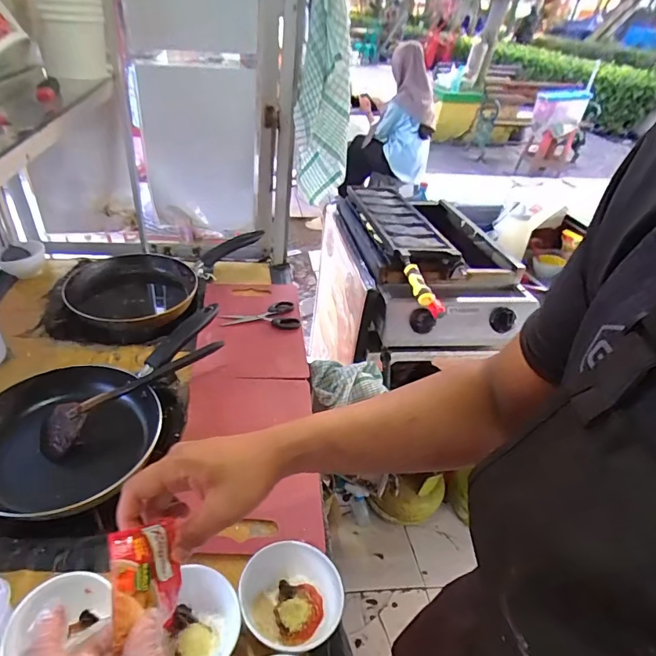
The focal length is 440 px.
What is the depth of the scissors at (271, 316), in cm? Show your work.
Opposite edges: (222, 319), (302, 319)
Actual size across the line of sight ~ 14.6 cm
Size in the image = 302 - 222 = 80 px
Depth = focal length * actual size / size in the image = 440 * 14.6 / 80 = 80.3 cm
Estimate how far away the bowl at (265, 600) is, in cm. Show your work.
Opposite edges: (291, 541), (291, 653)
Actual size across the line of sight ~ 10.6 cm
Size in the image = 653 - 541 = 112 px
Depth = focal length * actual size / size in the image = 440 * 10.6 / 112 = 41.6 cm
